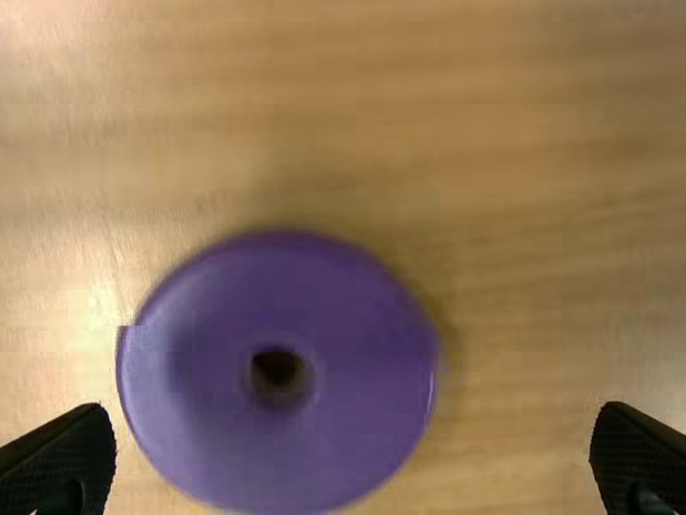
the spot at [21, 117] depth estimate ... 126mm
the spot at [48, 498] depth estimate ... 78mm
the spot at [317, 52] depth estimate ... 124mm
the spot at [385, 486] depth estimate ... 145mm
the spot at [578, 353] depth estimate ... 138mm
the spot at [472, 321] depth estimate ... 136mm
